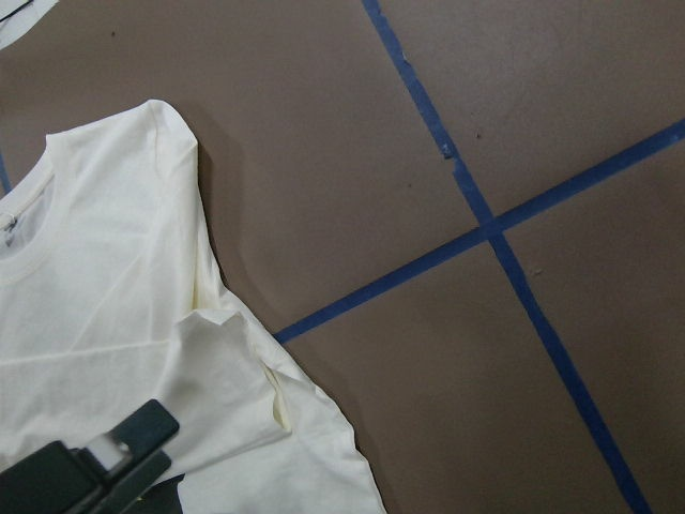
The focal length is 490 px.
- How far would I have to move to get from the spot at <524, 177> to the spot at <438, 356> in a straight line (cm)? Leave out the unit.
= 12.6
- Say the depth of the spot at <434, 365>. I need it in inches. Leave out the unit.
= 12.7
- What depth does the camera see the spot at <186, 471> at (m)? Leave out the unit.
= 0.391
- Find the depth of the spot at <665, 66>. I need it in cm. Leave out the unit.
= 28.2
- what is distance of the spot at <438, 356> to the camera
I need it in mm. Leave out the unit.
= 322
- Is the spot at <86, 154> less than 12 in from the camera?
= no
